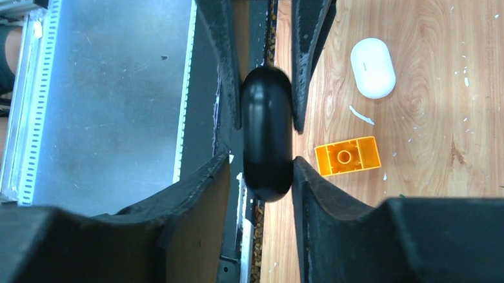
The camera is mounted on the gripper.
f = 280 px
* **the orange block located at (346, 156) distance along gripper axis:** 7 cm
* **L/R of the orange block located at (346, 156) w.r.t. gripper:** right
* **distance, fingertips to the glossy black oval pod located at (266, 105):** 4 cm
